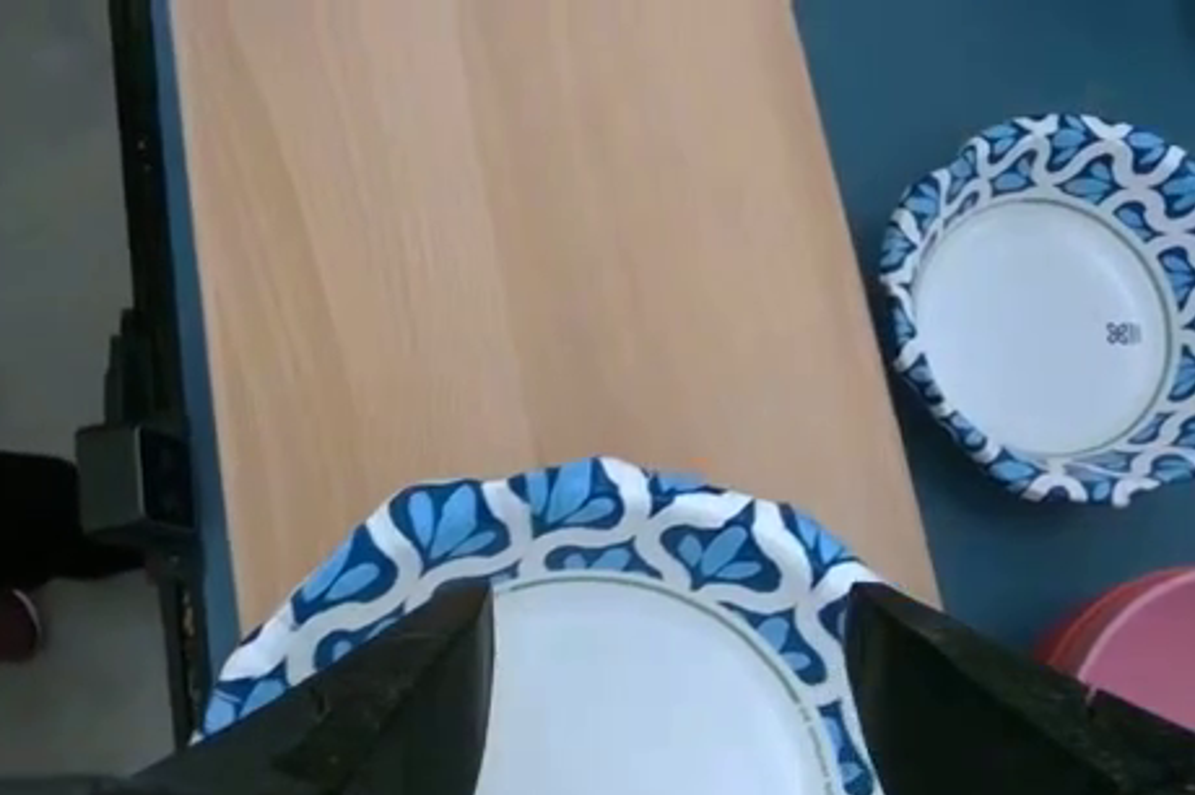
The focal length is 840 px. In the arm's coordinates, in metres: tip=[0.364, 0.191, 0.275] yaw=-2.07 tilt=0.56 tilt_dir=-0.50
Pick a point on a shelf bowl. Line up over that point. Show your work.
Shelf bowl: at (614, 650)
Spot straight below the gripper: (642, 630)
Error right in the picture ~ -0.007 m
Error up in the picture ~ -0.005 m
Picture right, in the arm's axes = (cos(yaw), sin(yaw)) = (cos(-2.07), sin(-2.07)) = (-0.479, -0.878)
Picture up, in the arm's axes = (-sin(yaw), cos(yaw)) = (0.878, -0.479)
Move = error right * picture right + error up * picture up = -0.007 * (-0.479, -0.878) + (-0.005) * (0.878, -0.479) = (-0.001, 0.009) m
Target = tip + move = (0.364, 0.191) + (-0.001, 0.009) = (0.363, 0.200) m
Length of the move = sqrt((-0.001)**2 + 0.009**2) = 0.009 m
Lined up before the move (within 0.02 m)? 0.009 < 0.02, so yes
